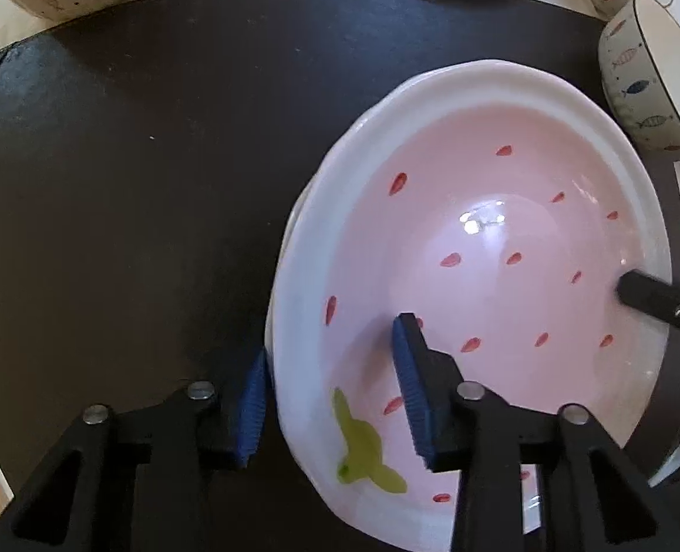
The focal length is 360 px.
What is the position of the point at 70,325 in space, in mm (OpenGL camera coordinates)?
(-112, -25, -120)

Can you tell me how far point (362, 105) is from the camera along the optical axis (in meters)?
0.140

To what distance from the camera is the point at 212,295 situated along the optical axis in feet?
0.434

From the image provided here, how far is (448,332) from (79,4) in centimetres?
21.5

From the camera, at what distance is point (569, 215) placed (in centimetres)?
14.4

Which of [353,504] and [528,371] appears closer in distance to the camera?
[353,504]

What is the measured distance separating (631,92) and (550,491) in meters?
0.204

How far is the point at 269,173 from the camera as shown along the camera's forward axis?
0.134 m

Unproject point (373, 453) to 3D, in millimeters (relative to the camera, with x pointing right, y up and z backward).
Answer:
(12, -66, -122)

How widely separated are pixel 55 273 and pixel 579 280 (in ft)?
0.773

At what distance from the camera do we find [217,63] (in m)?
0.127

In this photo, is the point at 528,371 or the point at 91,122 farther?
the point at 528,371

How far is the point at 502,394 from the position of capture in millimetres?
145

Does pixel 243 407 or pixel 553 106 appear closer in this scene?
pixel 243 407

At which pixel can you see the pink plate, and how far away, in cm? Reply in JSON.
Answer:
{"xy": [478, 254], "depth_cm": 14.1}

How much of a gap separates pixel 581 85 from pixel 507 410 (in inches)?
8.31

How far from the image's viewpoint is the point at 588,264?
14.7cm

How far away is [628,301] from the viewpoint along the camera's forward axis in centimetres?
14.1
